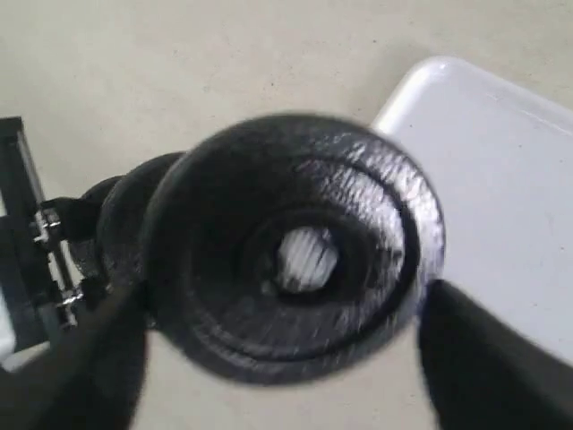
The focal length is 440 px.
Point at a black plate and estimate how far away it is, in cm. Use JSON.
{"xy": [295, 251], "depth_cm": 9.9}
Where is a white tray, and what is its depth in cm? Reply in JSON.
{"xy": [501, 162], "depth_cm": 34.1}
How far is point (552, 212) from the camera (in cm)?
32.5
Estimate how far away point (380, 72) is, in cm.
38.2
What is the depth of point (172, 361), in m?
0.088
